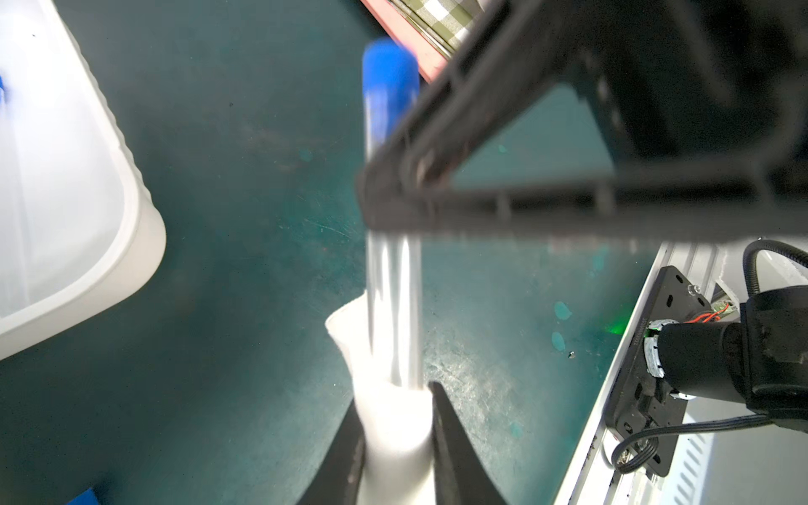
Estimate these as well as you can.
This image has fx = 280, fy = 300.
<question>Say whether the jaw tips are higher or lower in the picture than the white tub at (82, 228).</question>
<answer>The jaw tips are lower in the picture.</answer>
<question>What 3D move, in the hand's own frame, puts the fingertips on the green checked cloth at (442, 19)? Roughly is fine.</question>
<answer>Go 5 cm right, 16 cm up and 34 cm forward.</answer>
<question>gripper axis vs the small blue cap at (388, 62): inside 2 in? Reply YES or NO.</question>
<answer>NO</answer>
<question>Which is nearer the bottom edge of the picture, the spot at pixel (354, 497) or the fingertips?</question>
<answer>The spot at pixel (354, 497) is nearer the bottom of the picture than the fingertips.</answer>
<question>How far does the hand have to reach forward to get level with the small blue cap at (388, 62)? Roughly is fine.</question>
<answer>About 2 cm, forward only.</answer>
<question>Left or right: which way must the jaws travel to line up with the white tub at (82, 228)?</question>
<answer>Easy: left.</answer>
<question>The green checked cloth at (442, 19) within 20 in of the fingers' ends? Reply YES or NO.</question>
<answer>YES</answer>
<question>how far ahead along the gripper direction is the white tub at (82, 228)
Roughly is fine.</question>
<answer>11 cm from the fingertips.</answer>
